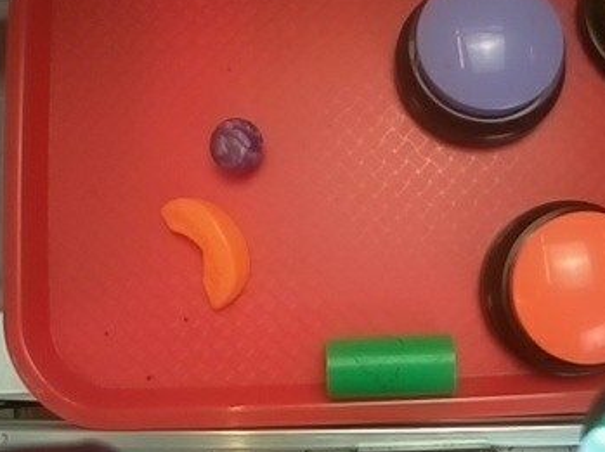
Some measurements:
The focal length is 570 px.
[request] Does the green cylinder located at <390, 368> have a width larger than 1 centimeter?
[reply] yes
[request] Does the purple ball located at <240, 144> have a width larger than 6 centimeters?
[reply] no
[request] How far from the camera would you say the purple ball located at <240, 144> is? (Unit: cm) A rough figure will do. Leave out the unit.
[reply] 28
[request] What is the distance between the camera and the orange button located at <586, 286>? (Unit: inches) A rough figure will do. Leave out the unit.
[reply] 10
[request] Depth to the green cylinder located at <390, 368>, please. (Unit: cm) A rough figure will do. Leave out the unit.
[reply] 26
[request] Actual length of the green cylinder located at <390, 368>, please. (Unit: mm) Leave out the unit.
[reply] 59
